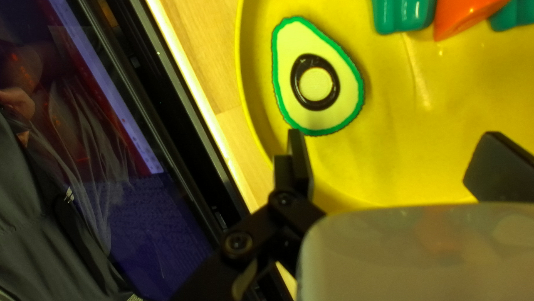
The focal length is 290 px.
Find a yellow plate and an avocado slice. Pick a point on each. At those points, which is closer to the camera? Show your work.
Yellow plate: pixel (411, 173), depth ~ 20.8 cm
Avocado slice: pixel (345, 84), depth ~ 16.5 cm
Compare the depths: 16.5 < 20.8
Answer: avocado slice
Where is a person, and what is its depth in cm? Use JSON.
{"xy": [33, 223], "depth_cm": 47.5}
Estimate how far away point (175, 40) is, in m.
0.180
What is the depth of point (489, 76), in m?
0.185
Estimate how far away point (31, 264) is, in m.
0.485
